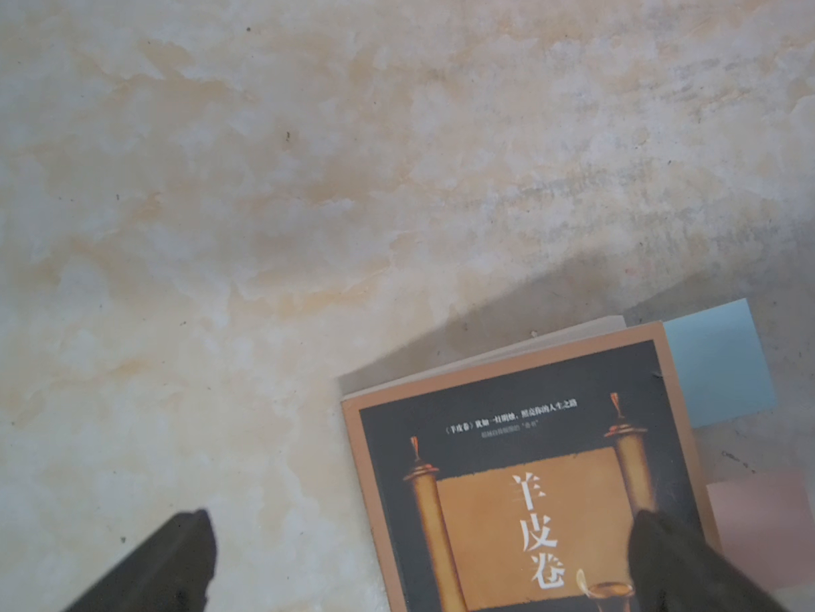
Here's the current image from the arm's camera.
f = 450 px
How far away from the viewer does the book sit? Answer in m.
~0.188 m
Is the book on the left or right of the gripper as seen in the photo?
right
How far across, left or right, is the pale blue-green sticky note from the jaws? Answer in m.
right: 0.151 m
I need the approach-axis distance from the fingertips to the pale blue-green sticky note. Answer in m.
~0.113 m
